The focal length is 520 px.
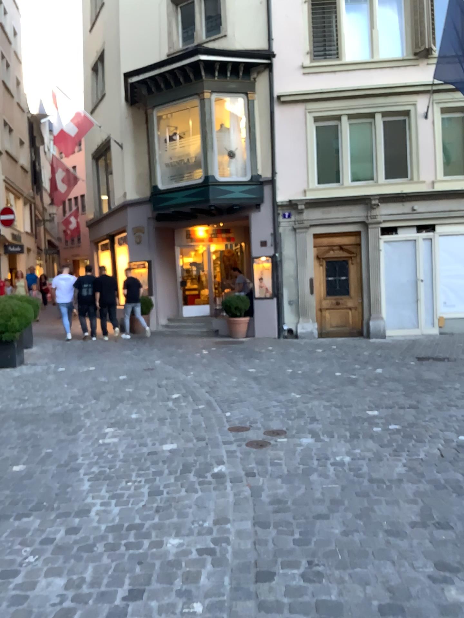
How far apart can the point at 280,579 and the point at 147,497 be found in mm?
1131

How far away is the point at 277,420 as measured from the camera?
467cm

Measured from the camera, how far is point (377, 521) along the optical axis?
2645mm

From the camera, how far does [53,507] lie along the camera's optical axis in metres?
2.97

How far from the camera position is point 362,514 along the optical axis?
2.73 meters

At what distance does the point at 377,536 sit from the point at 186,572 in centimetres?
93

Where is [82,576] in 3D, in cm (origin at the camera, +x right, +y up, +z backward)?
(-64, -118, -223)

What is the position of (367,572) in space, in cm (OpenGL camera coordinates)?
(57, -114, -219)

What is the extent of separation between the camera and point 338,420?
15.1ft

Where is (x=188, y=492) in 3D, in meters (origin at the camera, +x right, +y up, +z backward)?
(-0.25, -1.14, -3.12)

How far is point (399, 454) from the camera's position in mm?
3654

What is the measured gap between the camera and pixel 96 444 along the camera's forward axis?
13.5ft

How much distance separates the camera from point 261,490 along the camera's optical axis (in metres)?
3.12

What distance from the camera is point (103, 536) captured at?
2.60m
